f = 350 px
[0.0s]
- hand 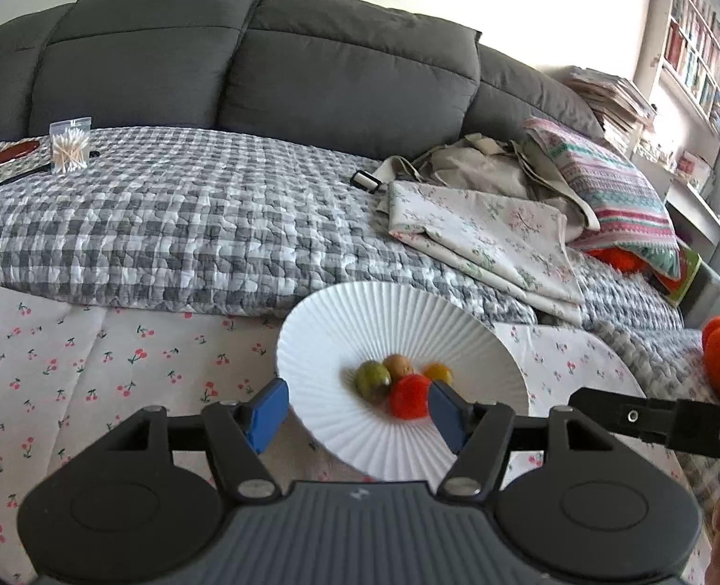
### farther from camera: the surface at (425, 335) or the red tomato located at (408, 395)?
The surface at (425, 335)

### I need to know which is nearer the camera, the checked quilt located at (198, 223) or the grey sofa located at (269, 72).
The checked quilt

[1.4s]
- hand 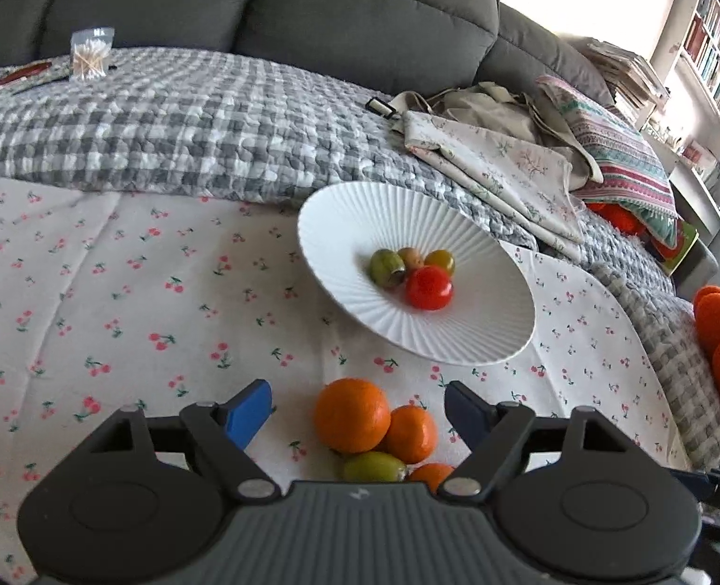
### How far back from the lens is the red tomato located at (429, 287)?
27.3cm

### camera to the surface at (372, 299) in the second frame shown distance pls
26.0cm

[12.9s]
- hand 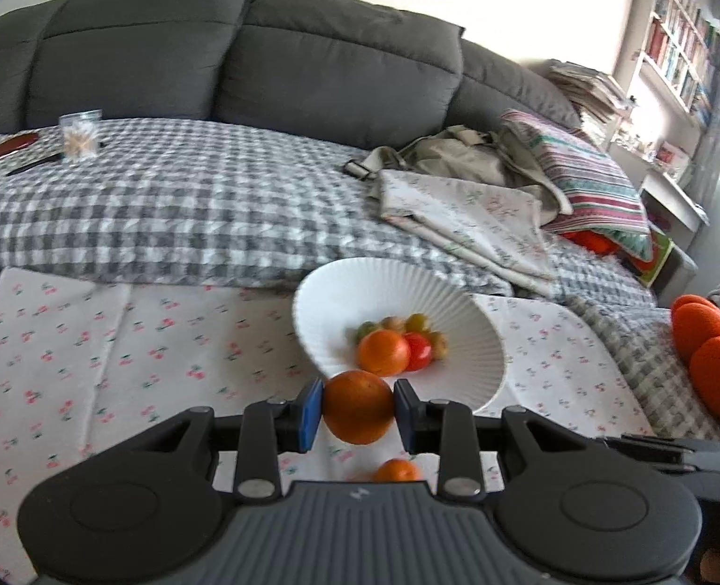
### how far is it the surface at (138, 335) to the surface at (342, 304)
20.5cm

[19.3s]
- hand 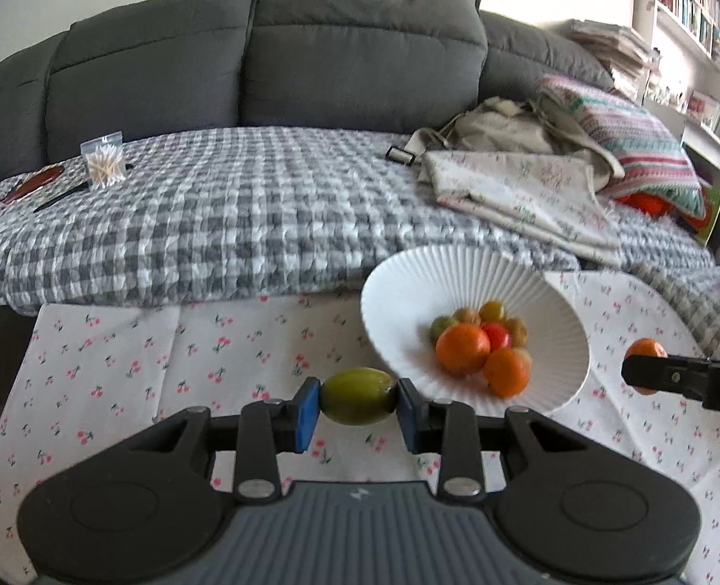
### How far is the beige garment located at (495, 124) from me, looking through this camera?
62.7cm

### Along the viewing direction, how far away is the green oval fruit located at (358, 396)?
13.7cm

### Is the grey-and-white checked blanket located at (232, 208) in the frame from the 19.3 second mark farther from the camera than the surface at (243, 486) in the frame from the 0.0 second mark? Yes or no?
Yes

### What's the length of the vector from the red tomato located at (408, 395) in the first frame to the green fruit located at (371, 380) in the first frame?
3.1cm

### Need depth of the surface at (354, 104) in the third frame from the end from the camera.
53.9cm

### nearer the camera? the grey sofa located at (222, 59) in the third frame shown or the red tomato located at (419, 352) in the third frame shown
The red tomato

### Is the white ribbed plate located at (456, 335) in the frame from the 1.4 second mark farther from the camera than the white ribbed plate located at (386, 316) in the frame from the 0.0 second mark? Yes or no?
No

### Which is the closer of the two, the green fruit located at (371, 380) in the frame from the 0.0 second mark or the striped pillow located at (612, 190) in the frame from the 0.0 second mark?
The green fruit

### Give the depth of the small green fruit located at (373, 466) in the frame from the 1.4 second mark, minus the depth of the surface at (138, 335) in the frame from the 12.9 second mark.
-11.2cm

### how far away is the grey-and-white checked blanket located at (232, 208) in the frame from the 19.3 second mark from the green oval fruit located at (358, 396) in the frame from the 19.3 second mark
28.9cm

